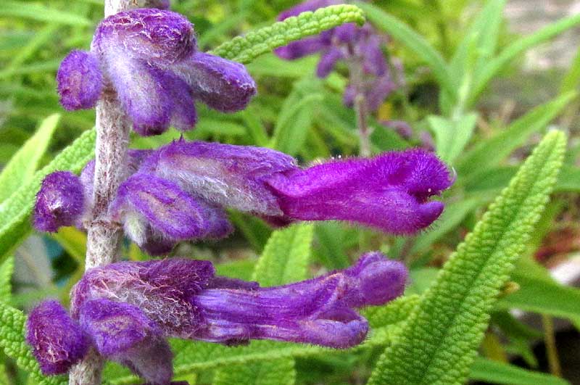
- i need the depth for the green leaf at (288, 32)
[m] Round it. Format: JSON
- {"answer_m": 0.08}
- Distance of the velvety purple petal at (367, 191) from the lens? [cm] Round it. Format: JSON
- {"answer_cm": 7}
